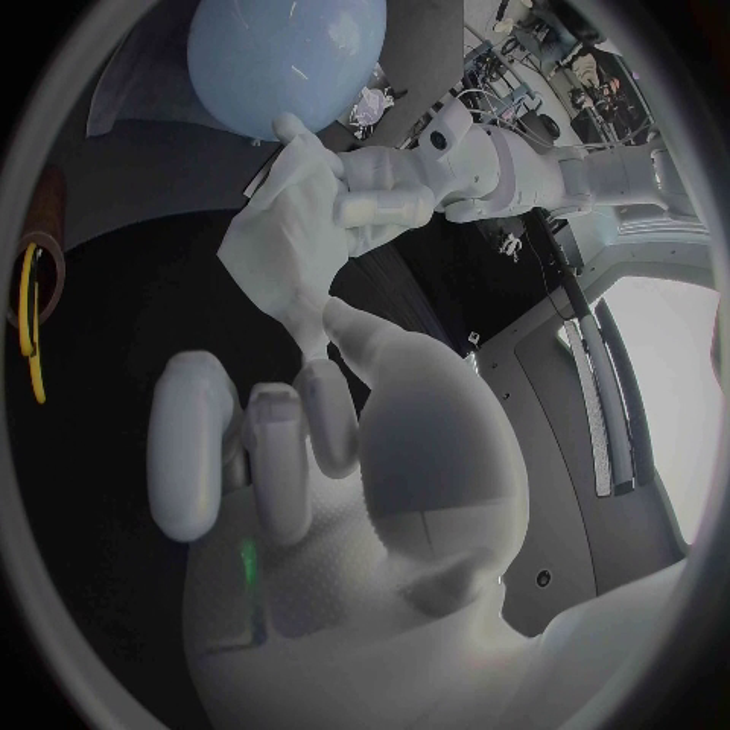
0.8 m: is pixel (508, 393) farther than that from the camera? Yes or no? Yes
Say the depth of pixel (511, 311). I need it in m. Reply in plain English. It's about 2.23 m away.
Could you estimate how much farther pixel (525, 385) is from the camera than pixel (338, 289)? I need it in m. Reply in plain English. 0.52 m.
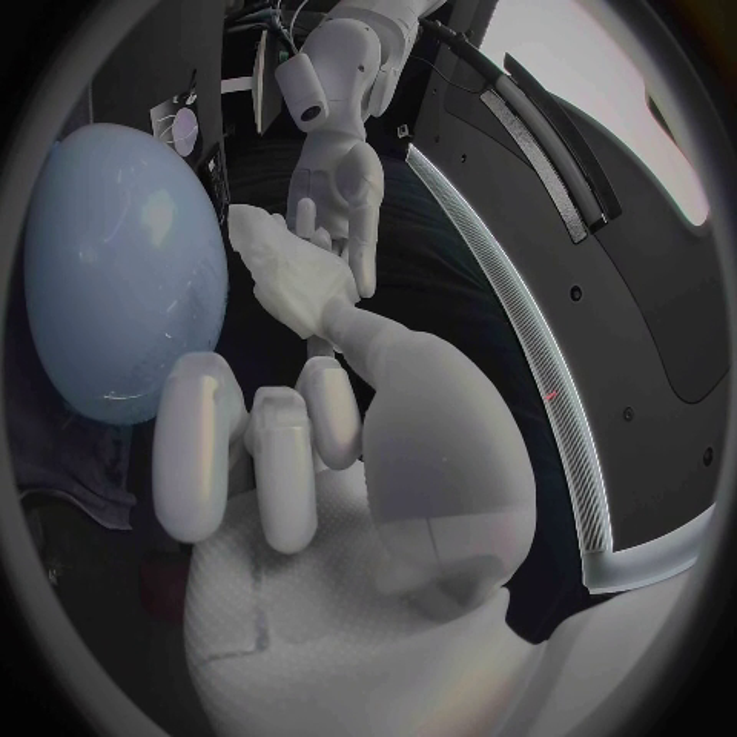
0.06 m: is pixel (217, 277) farther than that from the camera? Yes or no? Yes
Say the depth of pixel (507, 243). I need it in m. Reply in plain English. It's about 1.13 m away.
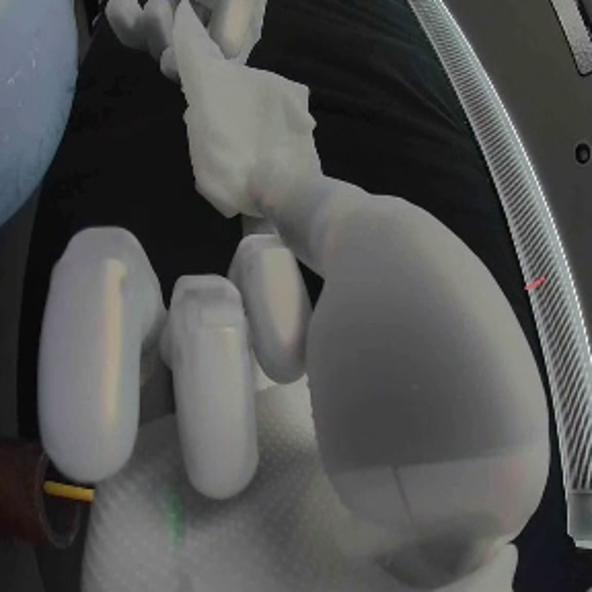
0.8 m: is pixel (366, 27) farther than that from the camera? Yes or no? Yes
Say the depth of pixel (455, 190). I need it in m. Reply in plain English. It's about 0.98 m away.
